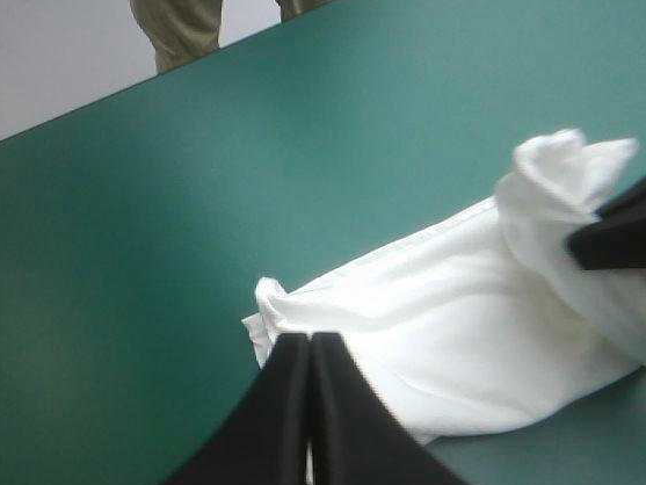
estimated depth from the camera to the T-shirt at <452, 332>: 45 centimeters
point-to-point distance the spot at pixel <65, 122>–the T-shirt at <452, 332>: 43 centimeters
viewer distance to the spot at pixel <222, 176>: 54 centimeters
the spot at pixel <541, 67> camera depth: 56 centimeters
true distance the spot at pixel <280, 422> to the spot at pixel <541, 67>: 55 centimeters
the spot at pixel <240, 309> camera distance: 48 centimeters
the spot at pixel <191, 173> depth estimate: 54 centimeters
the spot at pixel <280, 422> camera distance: 8 centimeters
